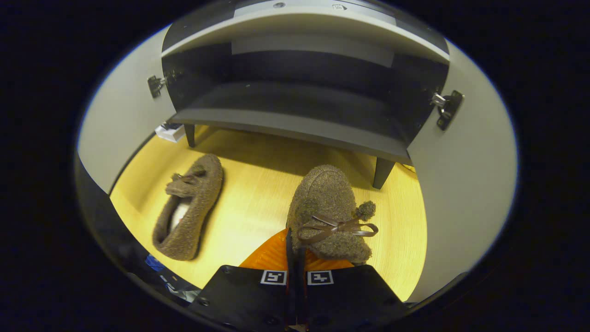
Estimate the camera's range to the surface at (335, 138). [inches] Roughly 7.3 in
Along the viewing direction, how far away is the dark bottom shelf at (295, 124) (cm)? Roughly 20.1 cm
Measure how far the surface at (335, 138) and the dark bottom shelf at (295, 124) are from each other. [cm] Roughly 6.1 cm
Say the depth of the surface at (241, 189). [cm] Roughly 25.7 cm
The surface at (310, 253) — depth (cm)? Roughly 9.7 cm
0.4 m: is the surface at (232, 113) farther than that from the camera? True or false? False
